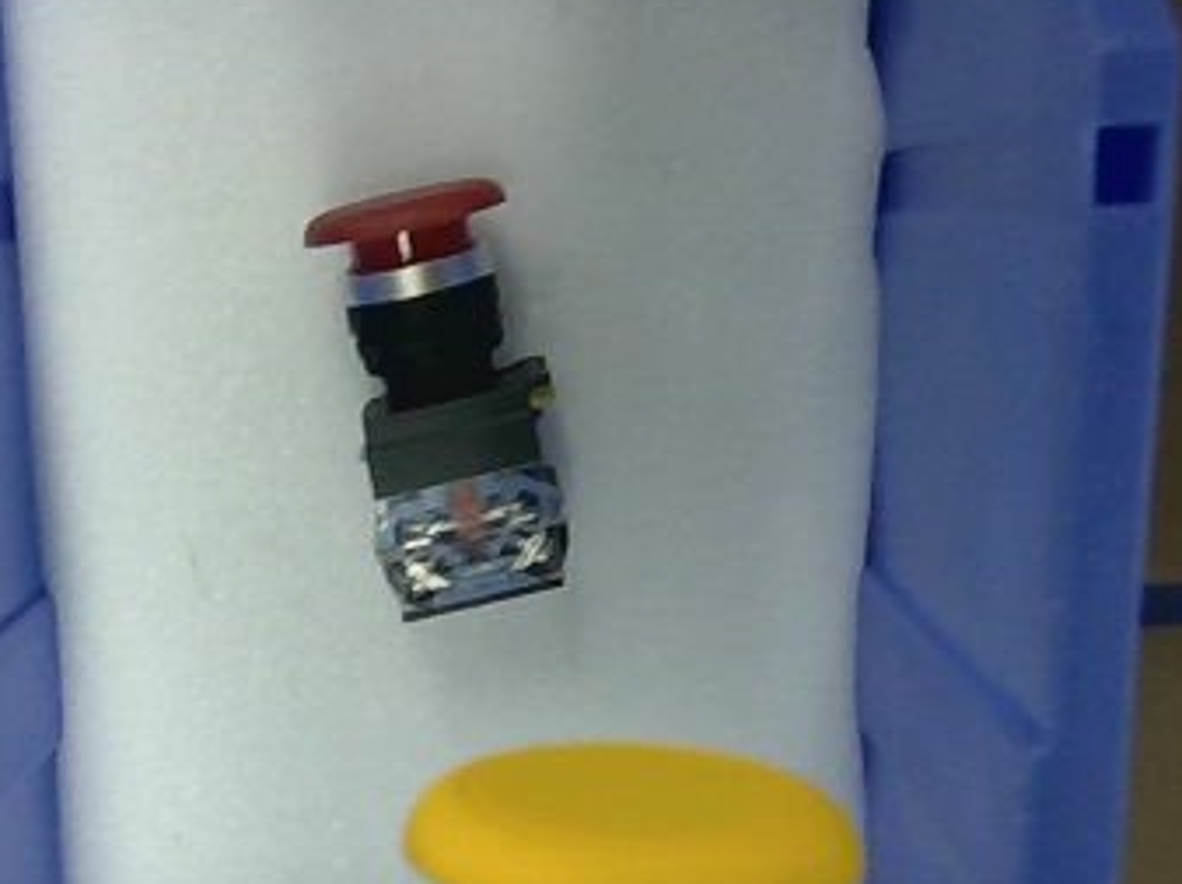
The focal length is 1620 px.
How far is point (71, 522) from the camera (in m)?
0.337
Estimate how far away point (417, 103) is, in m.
0.320
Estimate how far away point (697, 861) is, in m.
0.141
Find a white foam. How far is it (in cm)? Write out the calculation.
Location: (648, 57)
Edge pixels: (42, 516), (866, 488)
Apparent size = √((866 - 42)² + (516 - 488)²) = 824 px
True size ≈ 17.0 cm
Depth = focal length × true size / apparent size = 1620 × 17.0 / 824 = 33.4 cm
